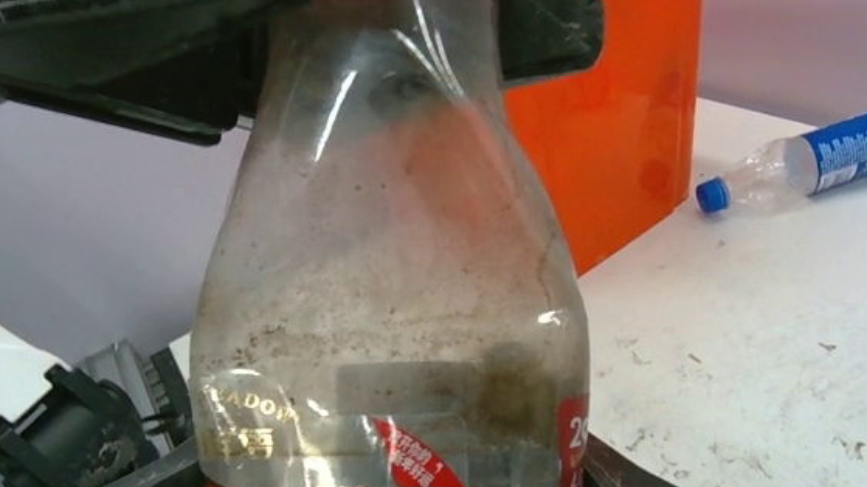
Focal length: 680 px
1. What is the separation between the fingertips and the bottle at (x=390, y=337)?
around 0.064 meters
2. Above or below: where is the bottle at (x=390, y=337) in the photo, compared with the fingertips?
above
